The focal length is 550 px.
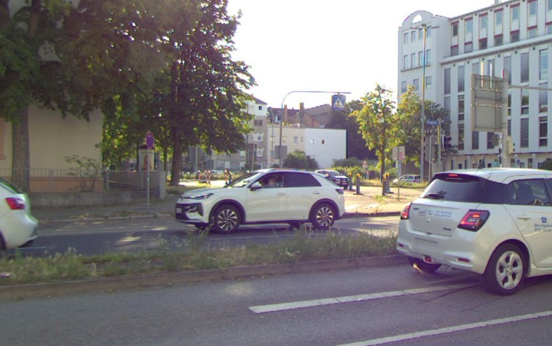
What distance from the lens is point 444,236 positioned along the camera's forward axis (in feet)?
21.2

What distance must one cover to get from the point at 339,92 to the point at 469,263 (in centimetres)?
2510

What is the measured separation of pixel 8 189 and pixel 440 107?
207 ft

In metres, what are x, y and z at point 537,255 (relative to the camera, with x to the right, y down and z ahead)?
(3.28, 1.00, 6.56)

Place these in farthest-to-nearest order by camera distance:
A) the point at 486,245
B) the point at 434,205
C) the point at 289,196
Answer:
the point at 289,196
the point at 434,205
the point at 486,245

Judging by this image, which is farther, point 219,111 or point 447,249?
point 219,111

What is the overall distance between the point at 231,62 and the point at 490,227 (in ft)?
123

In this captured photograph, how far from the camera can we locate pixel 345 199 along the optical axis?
14.6 metres

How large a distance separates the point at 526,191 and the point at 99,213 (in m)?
15.3

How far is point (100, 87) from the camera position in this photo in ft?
66.3

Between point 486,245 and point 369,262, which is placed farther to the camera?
point 369,262

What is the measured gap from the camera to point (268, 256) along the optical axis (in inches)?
310

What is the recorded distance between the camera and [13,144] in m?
21.2

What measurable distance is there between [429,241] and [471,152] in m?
65.4

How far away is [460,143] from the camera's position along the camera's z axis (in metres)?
67.5

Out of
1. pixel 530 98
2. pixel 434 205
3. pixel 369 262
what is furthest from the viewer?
pixel 530 98

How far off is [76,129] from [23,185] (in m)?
17.0

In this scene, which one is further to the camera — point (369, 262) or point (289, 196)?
point (289, 196)

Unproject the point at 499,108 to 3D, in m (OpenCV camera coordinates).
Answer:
(11.03, -3.07, 25.86)

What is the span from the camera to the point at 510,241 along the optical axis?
6.42 metres

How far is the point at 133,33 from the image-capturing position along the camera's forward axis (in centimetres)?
1968

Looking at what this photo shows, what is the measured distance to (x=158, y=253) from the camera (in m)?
8.01

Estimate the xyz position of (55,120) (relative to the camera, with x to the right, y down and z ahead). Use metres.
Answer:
(-9.22, -2.14, 24.48)
